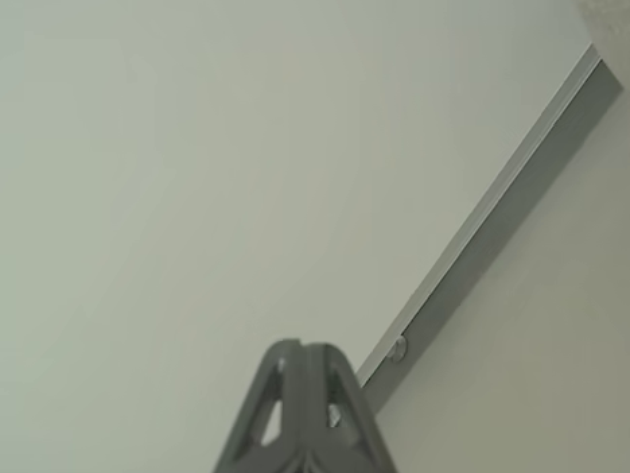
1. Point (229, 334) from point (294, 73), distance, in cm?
30.0
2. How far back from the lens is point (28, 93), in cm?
58.6
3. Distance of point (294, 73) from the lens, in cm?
62.8
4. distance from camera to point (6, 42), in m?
0.564
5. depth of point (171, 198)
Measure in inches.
26.0
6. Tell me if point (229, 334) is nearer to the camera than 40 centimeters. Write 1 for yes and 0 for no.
0
